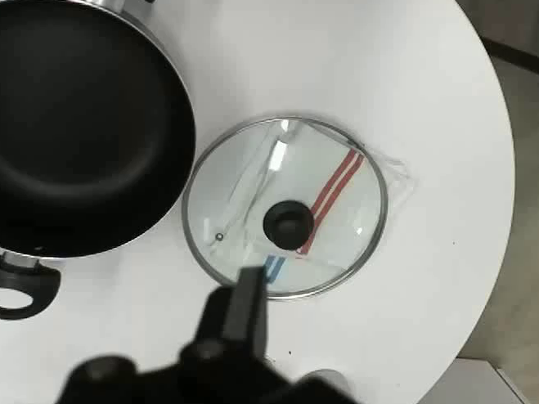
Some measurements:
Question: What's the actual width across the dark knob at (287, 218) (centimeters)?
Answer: 6.2 cm

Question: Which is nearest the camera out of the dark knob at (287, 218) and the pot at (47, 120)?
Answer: the pot

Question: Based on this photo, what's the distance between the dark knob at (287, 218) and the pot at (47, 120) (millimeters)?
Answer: 284 mm

